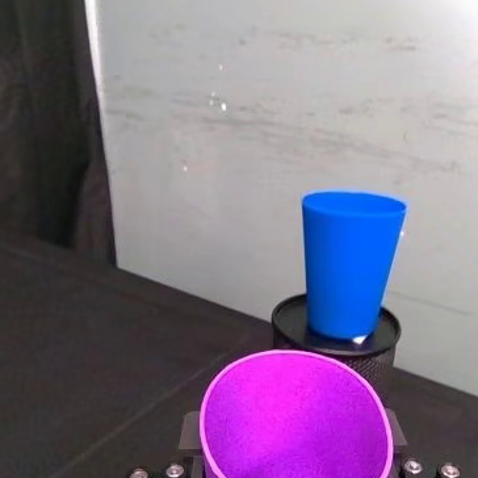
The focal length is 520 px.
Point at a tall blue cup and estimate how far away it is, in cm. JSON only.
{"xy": [352, 227], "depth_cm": 29.0}
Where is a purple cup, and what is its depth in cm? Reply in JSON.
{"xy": [294, 428], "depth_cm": 17.0}
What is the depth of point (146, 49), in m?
0.91
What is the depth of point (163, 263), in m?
1.04
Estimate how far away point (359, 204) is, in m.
0.34
